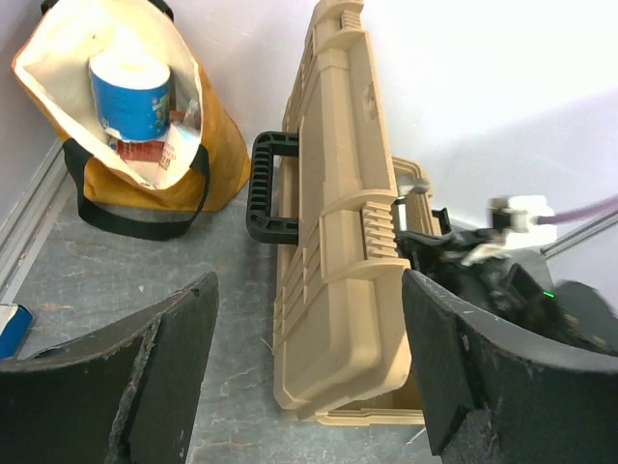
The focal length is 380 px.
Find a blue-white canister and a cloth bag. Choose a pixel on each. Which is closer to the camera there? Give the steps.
Blue-white canister: pixel (129, 81), depth ≈ 56.1 cm
Cloth bag: pixel (75, 29), depth ≈ 50.2 cm
Depths: 50.2 < 56.1
Closer: cloth bag
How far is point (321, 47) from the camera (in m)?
0.384
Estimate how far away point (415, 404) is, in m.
0.561
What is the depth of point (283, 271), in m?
0.424
